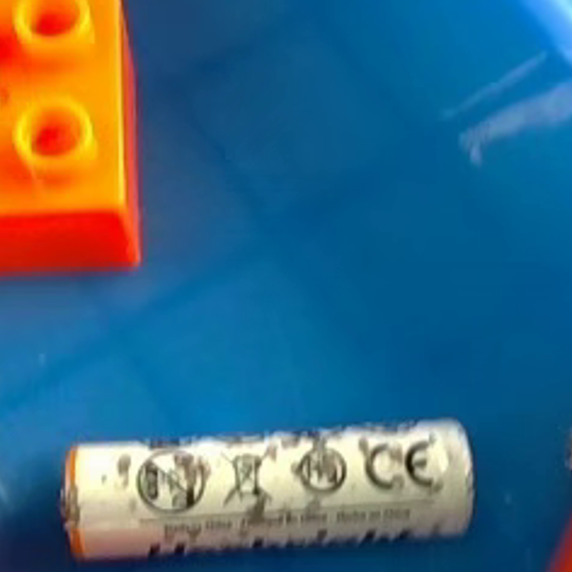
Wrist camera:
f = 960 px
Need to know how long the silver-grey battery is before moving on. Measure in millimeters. 46 mm.
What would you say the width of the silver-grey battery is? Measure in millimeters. 12 mm.
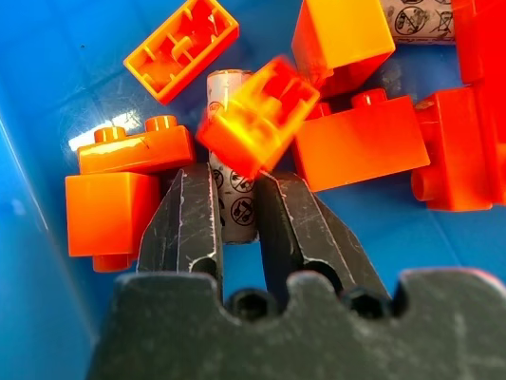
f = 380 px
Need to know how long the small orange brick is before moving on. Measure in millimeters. 28 mm.
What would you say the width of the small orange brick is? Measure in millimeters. 16 mm.
